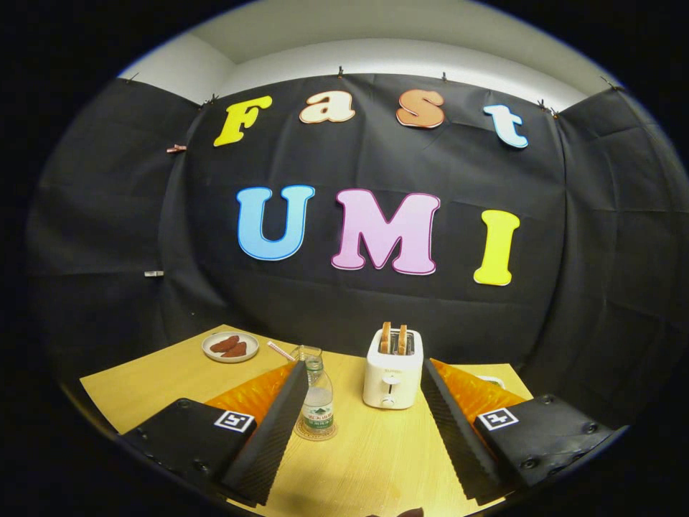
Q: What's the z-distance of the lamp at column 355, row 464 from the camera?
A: I'd need a view that shows the lamp, and this one doesn't.
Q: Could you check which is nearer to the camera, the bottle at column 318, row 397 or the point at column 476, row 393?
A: The point at column 476, row 393
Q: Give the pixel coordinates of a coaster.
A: column 313, row 436
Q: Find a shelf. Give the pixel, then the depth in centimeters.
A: I can't tell, because I don't see any shelf.
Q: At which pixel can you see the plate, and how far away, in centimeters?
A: column 231, row 347, 69.1 centimetres
